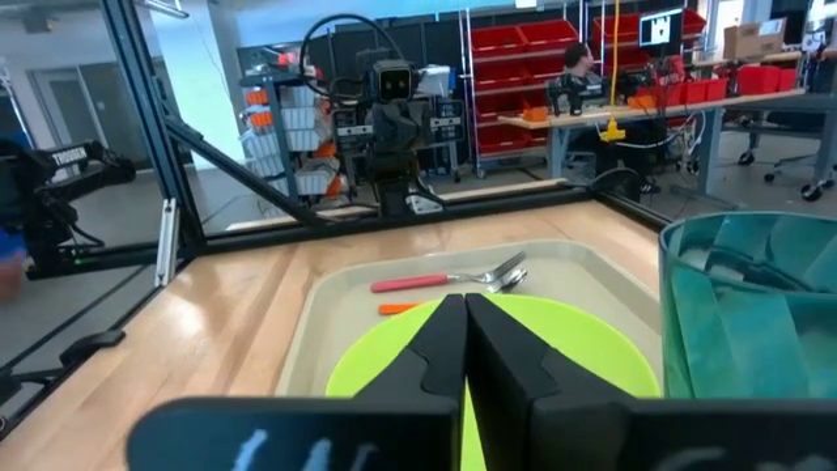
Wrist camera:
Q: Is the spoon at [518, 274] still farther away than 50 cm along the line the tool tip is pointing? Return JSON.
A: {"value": false}
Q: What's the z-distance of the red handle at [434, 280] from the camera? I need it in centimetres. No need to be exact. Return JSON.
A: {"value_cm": 52}
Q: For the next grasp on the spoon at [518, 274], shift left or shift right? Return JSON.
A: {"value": "right"}
